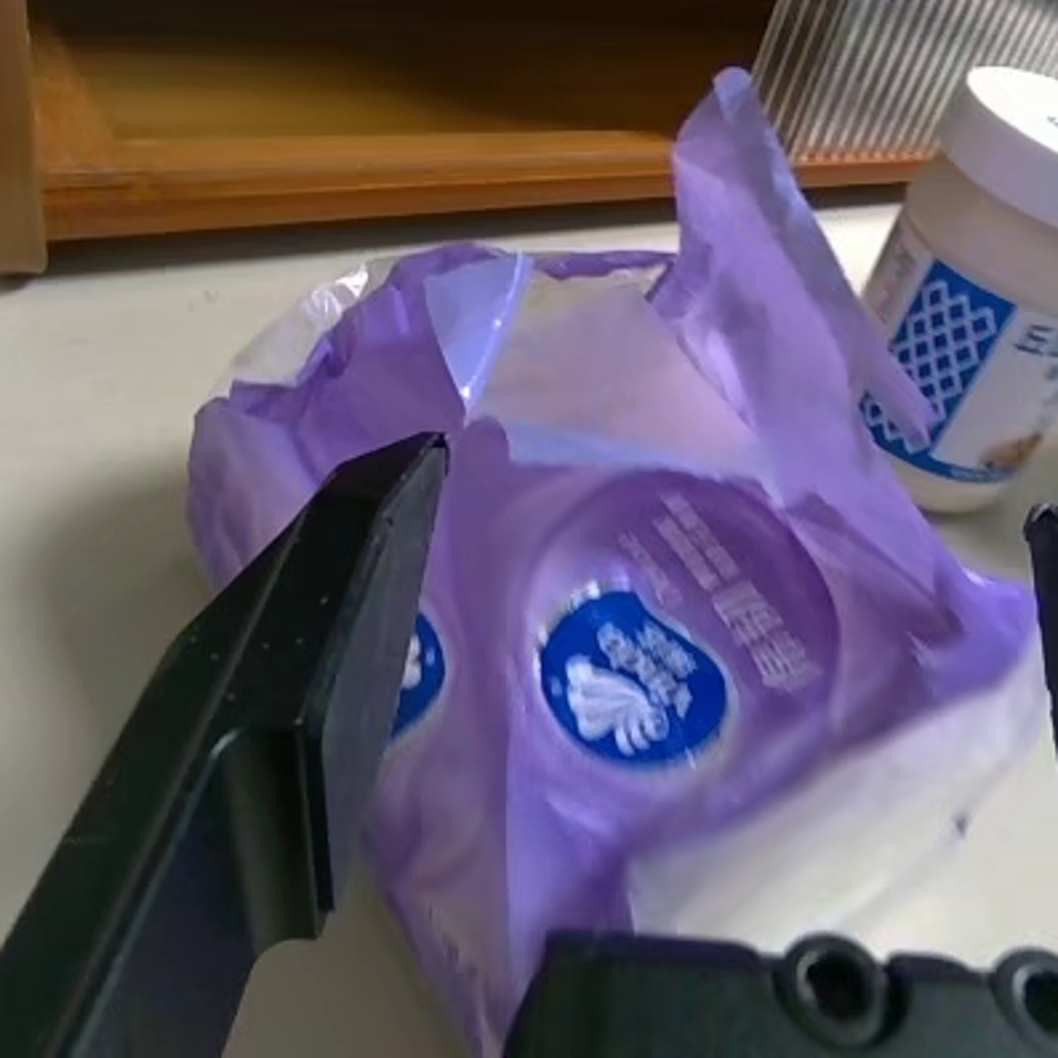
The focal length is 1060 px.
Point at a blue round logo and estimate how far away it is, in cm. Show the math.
Pixel: (632, 686)
Opposite edges: (562, 618), (694, 750)
Size in the image = √((694 - 562)² + (750 - 618)²) = 187 px
True size ≈ 2.5 cm
Distance = focal length · true size / size in the image = 1060 · 2.5 / 187 = 14.2 cm
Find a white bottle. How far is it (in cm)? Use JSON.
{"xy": [1024, 243], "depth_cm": 21.8}
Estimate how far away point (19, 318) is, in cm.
23.4
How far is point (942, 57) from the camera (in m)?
0.365
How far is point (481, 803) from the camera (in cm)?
12.8
